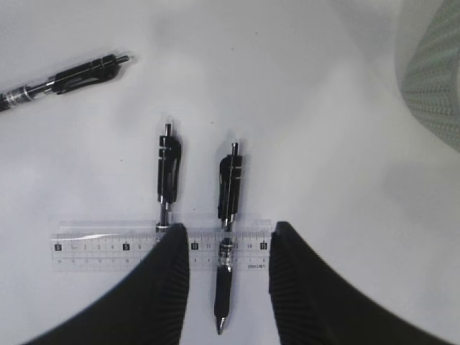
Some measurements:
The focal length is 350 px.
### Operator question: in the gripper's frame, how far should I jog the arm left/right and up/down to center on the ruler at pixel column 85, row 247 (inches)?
4.1 in to the left and 3.8 in down

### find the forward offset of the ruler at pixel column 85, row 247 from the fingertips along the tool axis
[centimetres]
11.6 cm

